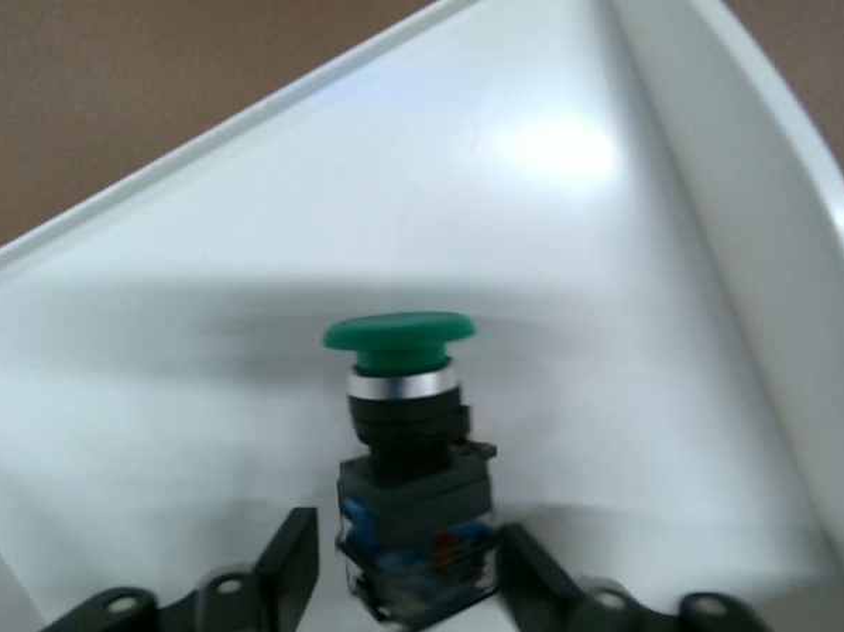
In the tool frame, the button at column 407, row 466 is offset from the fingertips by 0 centimeters left, 3 centimeters up and 2 centimeters back.
